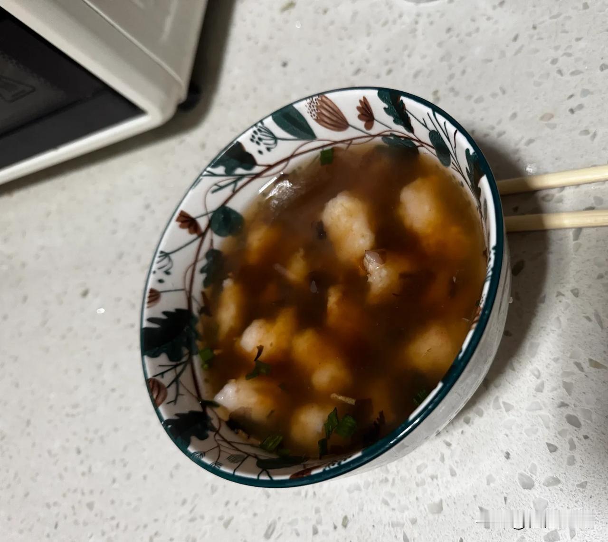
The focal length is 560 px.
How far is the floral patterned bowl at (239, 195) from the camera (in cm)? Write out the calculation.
Endpoints: (329, 91), (329, 479)
Physical span ≈ 16.0 cm
Span in the image = 479 - 91 = 388 px
Depth = focal length · physical span / span in the image = 560 · 16.0 / 388 = 23.1 cm
